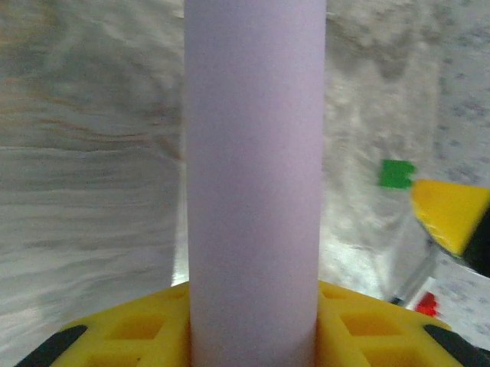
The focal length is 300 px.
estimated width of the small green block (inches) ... 1.2
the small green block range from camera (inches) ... 13.0
